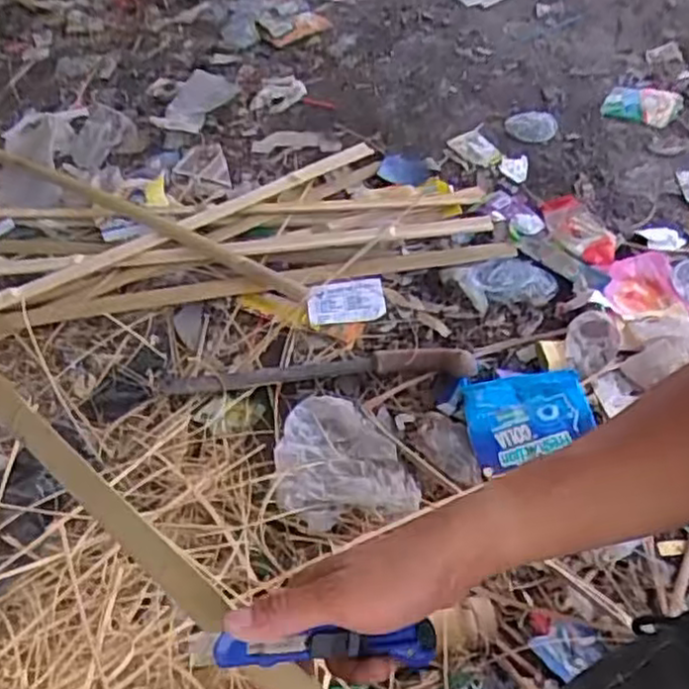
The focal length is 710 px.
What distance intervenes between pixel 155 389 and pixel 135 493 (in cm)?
16.8

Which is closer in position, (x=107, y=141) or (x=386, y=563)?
(x=386, y=563)

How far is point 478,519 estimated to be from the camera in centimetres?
39.3

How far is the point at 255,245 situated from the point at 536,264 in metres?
0.411

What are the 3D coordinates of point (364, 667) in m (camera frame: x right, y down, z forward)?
(0.012, 0.191, 0.422)

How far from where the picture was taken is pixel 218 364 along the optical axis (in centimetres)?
94.4

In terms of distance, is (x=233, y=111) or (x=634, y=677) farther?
(x=233, y=111)

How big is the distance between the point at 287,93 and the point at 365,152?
0.726ft

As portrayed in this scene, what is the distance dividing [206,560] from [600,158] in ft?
2.935

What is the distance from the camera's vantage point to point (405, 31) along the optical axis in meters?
1.428

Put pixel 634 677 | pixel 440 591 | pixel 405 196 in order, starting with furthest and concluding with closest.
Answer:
pixel 405 196 > pixel 634 677 > pixel 440 591

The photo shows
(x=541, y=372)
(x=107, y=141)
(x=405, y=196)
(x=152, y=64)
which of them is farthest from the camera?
(x=152, y=64)

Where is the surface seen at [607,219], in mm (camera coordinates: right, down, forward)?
(395, -188, 1071)

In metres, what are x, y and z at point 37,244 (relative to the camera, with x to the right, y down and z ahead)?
(-0.486, -0.159, 1.127)

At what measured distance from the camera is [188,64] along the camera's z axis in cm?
145.5

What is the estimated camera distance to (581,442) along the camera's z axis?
16.81 inches

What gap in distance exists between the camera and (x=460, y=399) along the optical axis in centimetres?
86.9

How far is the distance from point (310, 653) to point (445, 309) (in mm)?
631

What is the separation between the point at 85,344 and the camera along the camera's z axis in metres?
0.982

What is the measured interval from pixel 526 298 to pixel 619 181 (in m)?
0.316

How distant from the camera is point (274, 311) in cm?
98.6

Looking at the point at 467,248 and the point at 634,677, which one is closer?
the point at 634,677

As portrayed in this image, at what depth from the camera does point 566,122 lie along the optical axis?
123.0 centimetres
